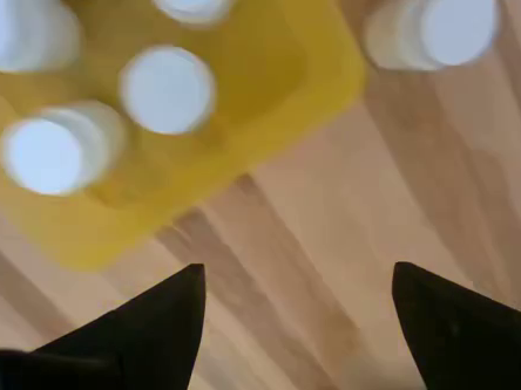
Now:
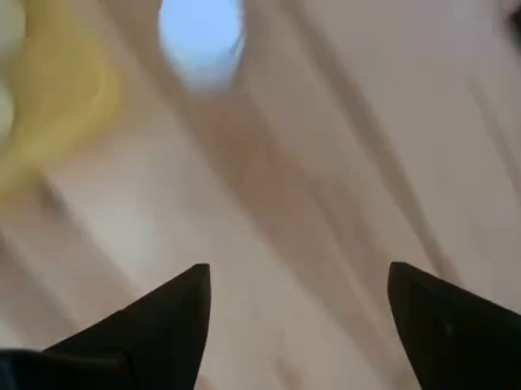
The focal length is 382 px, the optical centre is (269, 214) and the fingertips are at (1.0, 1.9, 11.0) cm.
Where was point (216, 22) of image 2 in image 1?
[469, 30]
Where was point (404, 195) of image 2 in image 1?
out of view
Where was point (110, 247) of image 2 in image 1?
[291, 223]
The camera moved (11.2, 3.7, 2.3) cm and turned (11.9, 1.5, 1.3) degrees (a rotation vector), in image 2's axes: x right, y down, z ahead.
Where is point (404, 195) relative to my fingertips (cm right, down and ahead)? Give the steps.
Match in image 1: out of view, so can't triangulate
Depth by eye ~ 25.9 cm
Right of the camera = (x - centre x) * depth / focal length = (404 - 269) * 25.9 / 382 = 9.2 cm
Down from the camera = (y - centre y) * depth / focal length = (195 - 214) * 25.9 / 382 = -1.3 cm
Offset = (right, down, depth) - fingertips = (9.2, -1.3, 25.9) - (1.0, 1.9, 11.0) = (8.2, -3.2, 14.9) cm
Between the fingers? no
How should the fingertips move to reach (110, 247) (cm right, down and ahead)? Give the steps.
Match in image 1: (291, 223)
Lens distortion: small
With the camera's turn undone = (291, 223) rotated by (-11.9, -1.5, -1.3) degrees = (283, 303)
Disparity in x = 283 - 110 = 173 px
Pixels from centre = 283 - 269 = 14 px
Depth = (focal length * move right - pixels from centre * move ahead) / disparity = (382 * 11.2 - 14 * 2.3) / 173 = (4278.4 - 32.2) / 173 = 4246.2 / 173 = 24.5 cm
Right of the camera = (x - centre x) * depth / focal length = (110 - 269) * 24.5 / 382 = -10.2 cm
Down from the camera = (y - centre y) * depth / focal length = (247 - 214) * 24.5 / 382 = 2.1 cm
Offset = (right, down, depth) - fingertips = (-10.2, 2.1, 24.5) - (1.0, 1.9, 11.0) = (-11.2, 0.2, 13.5) cm
Between the fingers? no
